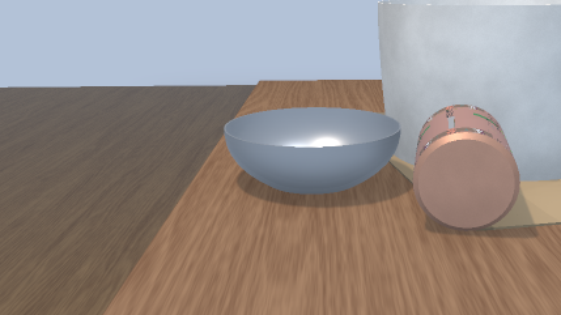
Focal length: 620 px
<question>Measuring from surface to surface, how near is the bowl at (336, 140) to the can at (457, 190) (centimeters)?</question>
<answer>Approx. 1.6 centimeters.</answer>
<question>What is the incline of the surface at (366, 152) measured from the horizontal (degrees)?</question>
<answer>Approx. 82°.</answer>
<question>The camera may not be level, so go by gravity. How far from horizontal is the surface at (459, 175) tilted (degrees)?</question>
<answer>Approx. 90°.</answer>
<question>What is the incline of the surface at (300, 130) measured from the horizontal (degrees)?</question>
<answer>Approx. 63°.</answer>
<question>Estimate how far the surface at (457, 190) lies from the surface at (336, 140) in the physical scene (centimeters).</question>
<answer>Approx. 21.3 centimeters.</answer>
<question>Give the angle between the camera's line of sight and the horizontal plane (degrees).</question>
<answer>Approx. 16°.</answer>
